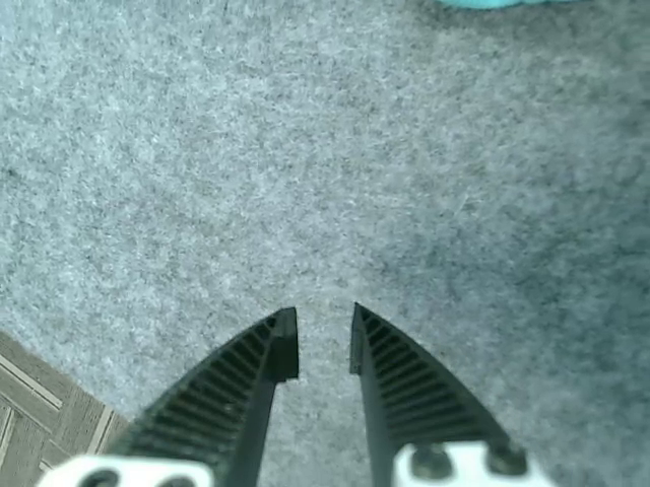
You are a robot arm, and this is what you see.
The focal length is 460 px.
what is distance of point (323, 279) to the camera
Around 6.5 in.
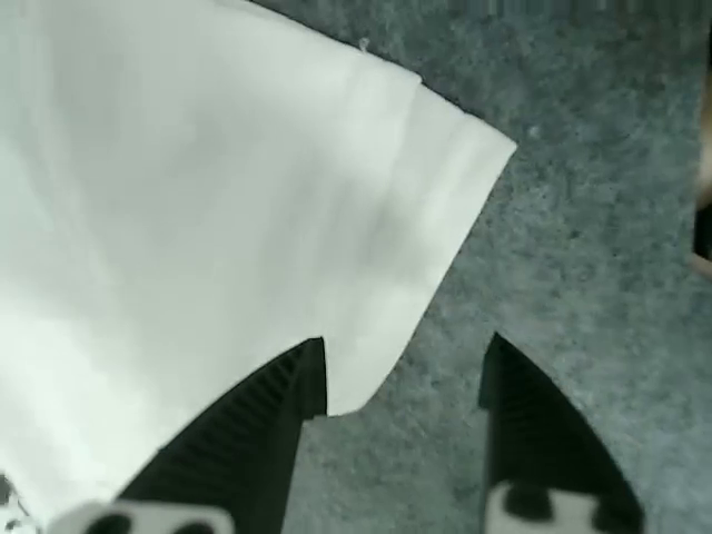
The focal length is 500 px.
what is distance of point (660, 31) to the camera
Around 5.0 in.
